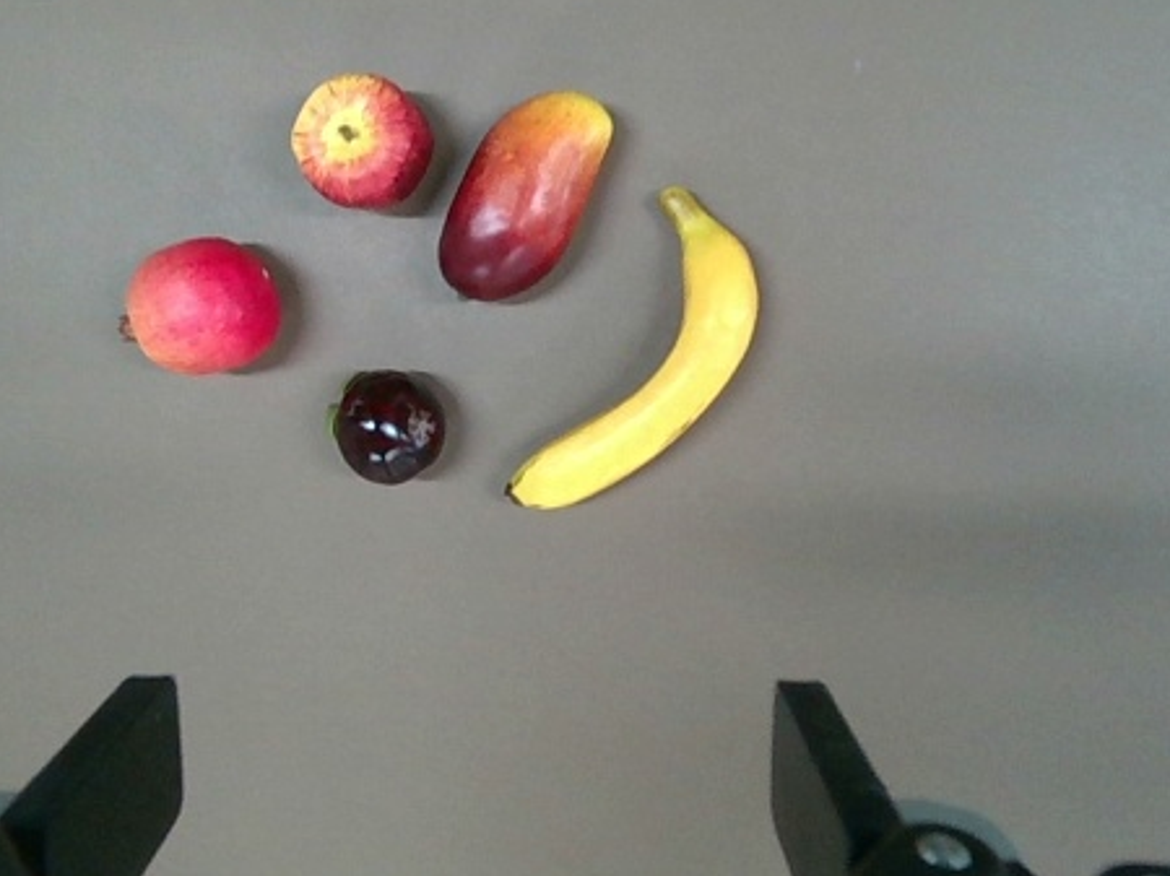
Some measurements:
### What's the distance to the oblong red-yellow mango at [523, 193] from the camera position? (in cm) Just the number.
50.8

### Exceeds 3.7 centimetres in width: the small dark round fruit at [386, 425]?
Yes.

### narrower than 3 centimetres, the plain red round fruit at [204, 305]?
No.

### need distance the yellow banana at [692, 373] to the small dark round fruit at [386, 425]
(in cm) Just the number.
16.2

